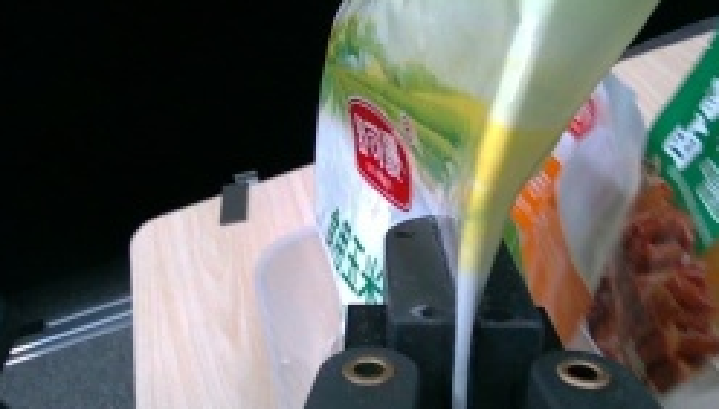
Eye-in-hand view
measured depth of the point at (601, 294) - 36.2 cm
the point at (618, 358) camera depth - 32.2 cm
distance between the point at (160, 253) and the point at (50, 277) - 80.2 cm
closer to camera (the point at (627, 303) vs the point at (50, 277)) - The point at (627, 303)
